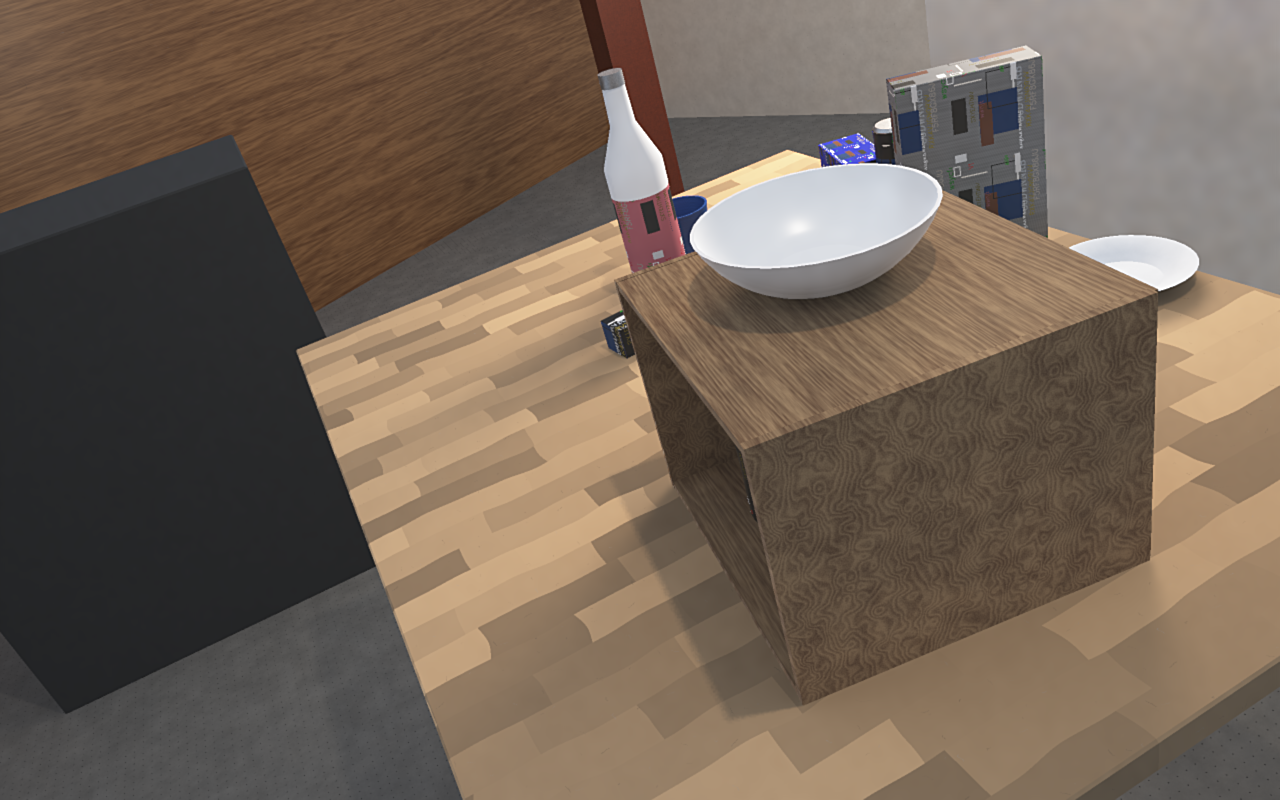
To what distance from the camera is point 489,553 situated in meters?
0.92

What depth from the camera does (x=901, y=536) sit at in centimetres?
63.4

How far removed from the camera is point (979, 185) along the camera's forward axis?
112.9 cm

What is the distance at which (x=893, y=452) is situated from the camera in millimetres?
601

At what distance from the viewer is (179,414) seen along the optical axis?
2.00 metres

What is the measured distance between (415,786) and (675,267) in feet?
4.24

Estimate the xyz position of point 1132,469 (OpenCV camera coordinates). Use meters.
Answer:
(0.339, 0.048, 0.666)

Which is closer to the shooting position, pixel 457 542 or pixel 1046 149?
pixel 457 542

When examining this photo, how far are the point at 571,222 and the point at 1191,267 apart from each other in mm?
3267

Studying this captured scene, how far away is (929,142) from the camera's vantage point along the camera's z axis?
3.624 ft

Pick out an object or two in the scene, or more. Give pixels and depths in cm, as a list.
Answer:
- bottle (637,183): 120.3 cm

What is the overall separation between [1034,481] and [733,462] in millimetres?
337

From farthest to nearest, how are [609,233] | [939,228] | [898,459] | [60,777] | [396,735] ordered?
1. [60,777]
2. [396,735]
3. [609,233]
4. [939,228]
5. [898,459]

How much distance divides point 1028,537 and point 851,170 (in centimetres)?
31.8

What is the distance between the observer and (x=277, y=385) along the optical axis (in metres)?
2.07

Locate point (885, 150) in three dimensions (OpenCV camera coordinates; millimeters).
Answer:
(323, -328, 1273)

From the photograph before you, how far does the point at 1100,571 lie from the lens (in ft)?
2.31

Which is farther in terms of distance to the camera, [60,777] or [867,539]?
[60,777]
